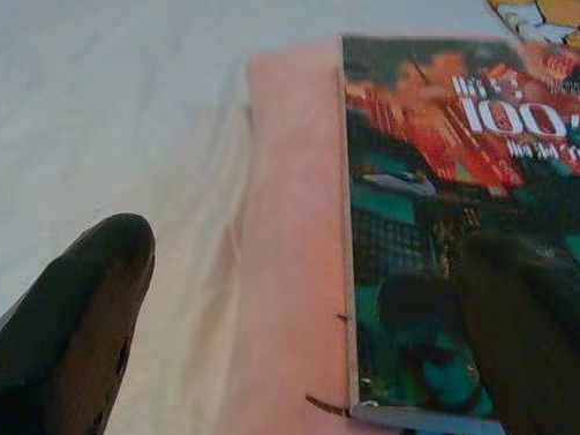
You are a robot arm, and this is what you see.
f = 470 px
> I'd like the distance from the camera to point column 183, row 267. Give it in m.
Point column 183, row 267 sits 0.310 metres from the camera.
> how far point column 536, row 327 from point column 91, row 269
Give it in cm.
Straight-line distance, point column 536, row 327 to point column 91, row 269: 6.9 centimetres.
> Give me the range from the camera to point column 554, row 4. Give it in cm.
Along the camera's viewing axis, point column 554, row 4 is 82.1 centimetres out.
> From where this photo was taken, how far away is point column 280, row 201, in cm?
The z-distance from the camera to point column 280, row 201 is 20.5 centimetres.
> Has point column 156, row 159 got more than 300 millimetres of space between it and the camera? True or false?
true
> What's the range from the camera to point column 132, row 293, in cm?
The distance between the lens and point column 132, row 293 is 8.8 centimetres.
